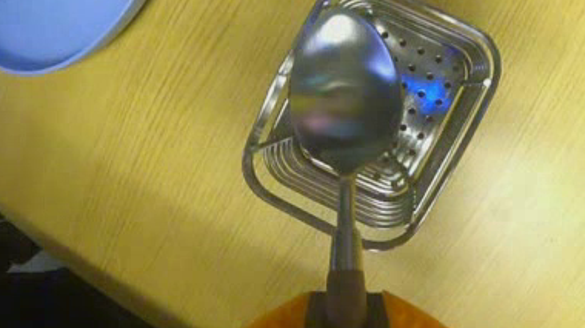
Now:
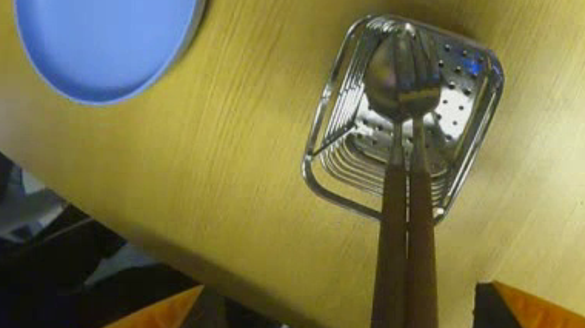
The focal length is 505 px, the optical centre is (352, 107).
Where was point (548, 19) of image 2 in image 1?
[532, 30]
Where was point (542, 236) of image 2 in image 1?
[505, 272]
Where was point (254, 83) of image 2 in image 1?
[199, 67]
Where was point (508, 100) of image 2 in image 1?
[486, 116]
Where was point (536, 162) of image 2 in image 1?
[507, 189]
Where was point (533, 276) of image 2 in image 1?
[490, 317]
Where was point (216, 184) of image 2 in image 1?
[134, 181]
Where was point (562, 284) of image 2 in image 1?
[516, 325]
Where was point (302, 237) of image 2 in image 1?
[231, 251]
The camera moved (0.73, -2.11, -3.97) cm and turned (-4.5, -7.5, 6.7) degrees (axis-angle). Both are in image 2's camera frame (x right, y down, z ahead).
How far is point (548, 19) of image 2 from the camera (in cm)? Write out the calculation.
In image 1: (532, 30)
Lens distortion: too large to triangulate
Depth by eye ≈ 28.3 cm
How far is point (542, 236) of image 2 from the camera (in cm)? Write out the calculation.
In image 1: (505, 272)
Lens distortion: too large to triangulate
Depth by eye ≈ 29.9 cm
